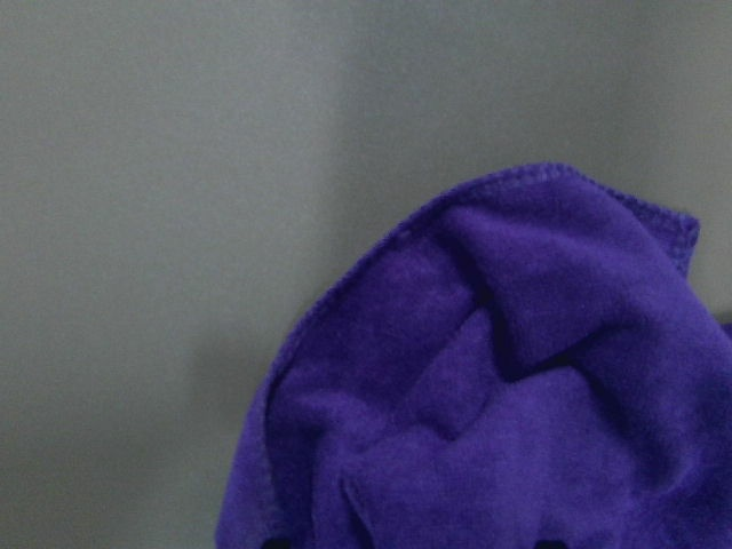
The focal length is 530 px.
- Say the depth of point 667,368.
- 13.8 centimeters or so.
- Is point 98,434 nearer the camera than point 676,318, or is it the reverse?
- It looks like point 676,318 is nearer.
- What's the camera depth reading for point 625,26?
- Somewhere near 16.7 centimeters.
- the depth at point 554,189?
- Estimated at 14.7 centimeters.
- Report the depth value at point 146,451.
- Its depth is about 16.4 centimeters.
